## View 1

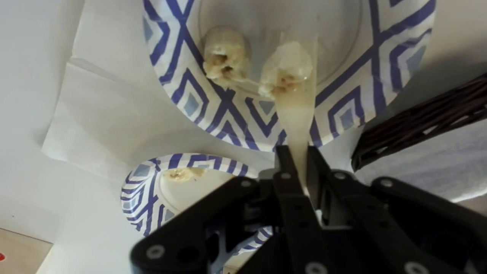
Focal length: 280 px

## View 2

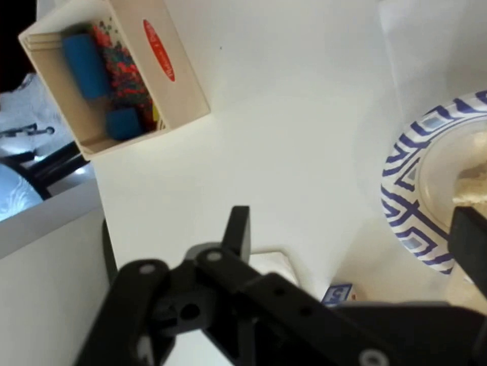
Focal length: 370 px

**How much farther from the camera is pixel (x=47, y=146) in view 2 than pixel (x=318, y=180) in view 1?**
166.9 cm

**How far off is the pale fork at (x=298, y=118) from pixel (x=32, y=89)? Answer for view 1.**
20.3 cm

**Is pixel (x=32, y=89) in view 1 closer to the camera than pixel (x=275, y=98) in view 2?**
yes

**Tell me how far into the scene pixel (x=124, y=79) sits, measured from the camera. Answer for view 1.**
20.5 cm

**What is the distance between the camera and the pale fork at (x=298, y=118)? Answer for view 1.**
16.9 cm

